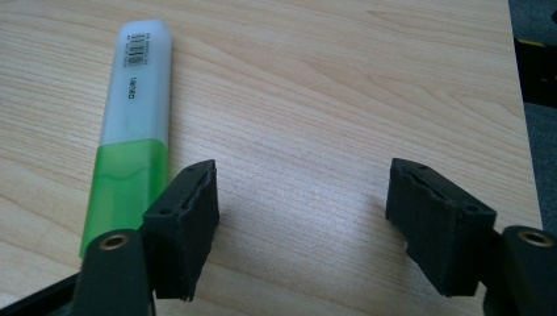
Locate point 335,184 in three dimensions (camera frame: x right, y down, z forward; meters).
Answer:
(0.023, 0.011, 0.113)

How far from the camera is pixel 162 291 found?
6.6 centimetres

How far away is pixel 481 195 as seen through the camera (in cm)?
11.0

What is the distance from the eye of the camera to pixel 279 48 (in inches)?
6.09

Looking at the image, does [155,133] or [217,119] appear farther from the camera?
[217,119]

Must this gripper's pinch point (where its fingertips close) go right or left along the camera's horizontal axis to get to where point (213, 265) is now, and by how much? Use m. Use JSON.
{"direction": "left", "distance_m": 0.031}

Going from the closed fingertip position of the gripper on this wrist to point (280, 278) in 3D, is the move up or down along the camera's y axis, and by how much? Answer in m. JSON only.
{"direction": "down", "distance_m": 0.034}

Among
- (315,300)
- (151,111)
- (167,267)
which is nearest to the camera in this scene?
(167,267)

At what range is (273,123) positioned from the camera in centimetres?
12.9

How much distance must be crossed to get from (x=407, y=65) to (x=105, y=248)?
15.1cm

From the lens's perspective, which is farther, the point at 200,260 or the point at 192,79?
the point at 192,79

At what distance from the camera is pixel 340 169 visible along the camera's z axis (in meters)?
0.117

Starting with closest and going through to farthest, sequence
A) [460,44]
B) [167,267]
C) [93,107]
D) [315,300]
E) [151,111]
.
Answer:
[167,267]
[315,300]
[151,111]
[93,107]
[460,44]

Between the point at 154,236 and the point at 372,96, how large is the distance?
0.113 metres

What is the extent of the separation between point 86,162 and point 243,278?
8.2 centimetres

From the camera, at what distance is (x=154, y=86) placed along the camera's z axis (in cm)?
12.1

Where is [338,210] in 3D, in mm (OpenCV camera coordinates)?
(23, 20, 108)

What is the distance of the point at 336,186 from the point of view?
4.45 inches

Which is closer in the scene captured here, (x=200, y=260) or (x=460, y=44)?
(x=200, y=260)

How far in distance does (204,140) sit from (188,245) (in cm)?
6.6

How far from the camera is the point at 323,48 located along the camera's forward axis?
0.507ft

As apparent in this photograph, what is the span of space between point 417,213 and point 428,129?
0.066m

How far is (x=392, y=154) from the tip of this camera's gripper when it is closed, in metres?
0.041

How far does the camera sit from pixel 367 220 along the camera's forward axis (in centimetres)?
10.6

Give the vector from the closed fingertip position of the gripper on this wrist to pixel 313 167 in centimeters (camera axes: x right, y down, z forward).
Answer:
(0.6, -0.2, 0.5)

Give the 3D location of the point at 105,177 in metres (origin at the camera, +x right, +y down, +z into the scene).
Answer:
(-0.059, 0.007, 0.097)

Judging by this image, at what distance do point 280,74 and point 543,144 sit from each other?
3.670 feet
